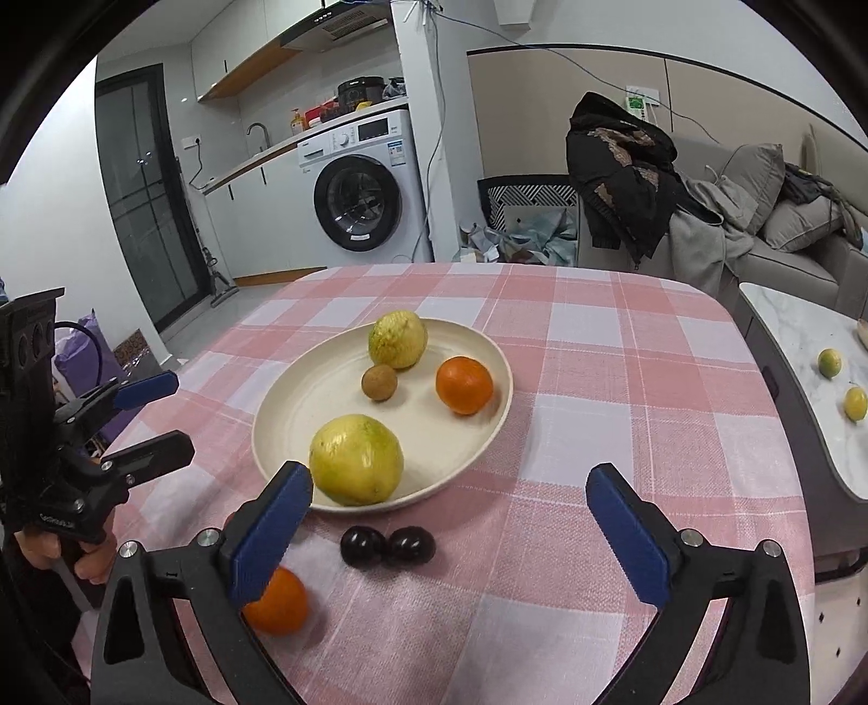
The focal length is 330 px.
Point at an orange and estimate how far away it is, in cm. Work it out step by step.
Pixel: (465, 388)
Edges: (443, 363), (484, 405)
Span in pixels = sqrt((484 - 443)^2 + (405 - 363)^2) = 59 px
True span: about 4.1 cm
Depth = focal length * true span / span in pixels = 330 * 4.1 / 59 = 22.9 cm
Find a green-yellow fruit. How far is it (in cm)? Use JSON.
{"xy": [357, 459], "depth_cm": 16.5}
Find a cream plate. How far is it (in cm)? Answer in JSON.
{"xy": [320, 388], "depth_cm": 28.9}
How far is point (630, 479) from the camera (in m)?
0.18
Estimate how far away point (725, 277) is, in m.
0.81
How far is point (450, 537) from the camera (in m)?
0.17
